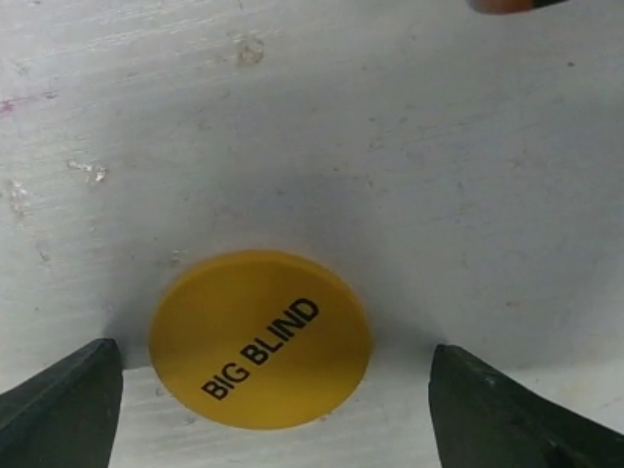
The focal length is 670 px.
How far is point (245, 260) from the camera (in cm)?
13.5
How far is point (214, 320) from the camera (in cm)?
14.2
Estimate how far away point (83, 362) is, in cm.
12.8
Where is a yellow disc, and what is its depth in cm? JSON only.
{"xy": [258, 342], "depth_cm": 14.5}
